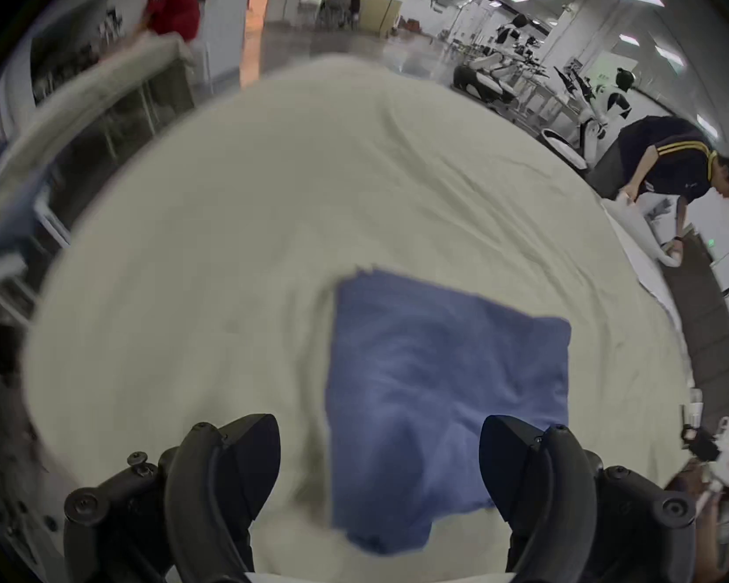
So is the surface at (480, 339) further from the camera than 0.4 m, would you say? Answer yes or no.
No
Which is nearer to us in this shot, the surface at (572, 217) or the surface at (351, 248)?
The surface at (351, 248)
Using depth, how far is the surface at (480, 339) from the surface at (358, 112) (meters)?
0.485 m
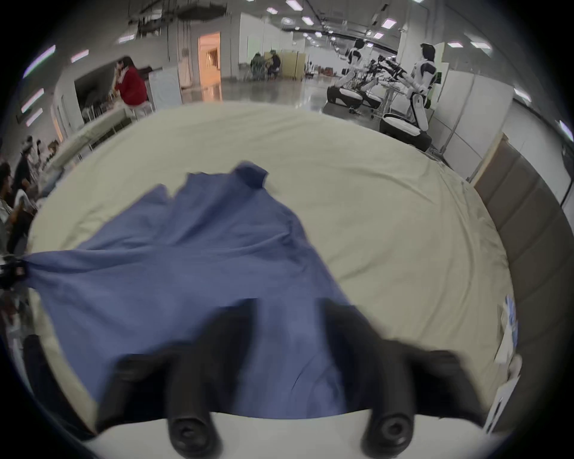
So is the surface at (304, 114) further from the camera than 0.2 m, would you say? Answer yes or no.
Yes
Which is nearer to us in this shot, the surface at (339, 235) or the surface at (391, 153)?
The surface at (339, 235)
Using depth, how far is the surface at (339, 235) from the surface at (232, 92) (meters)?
3.595 m
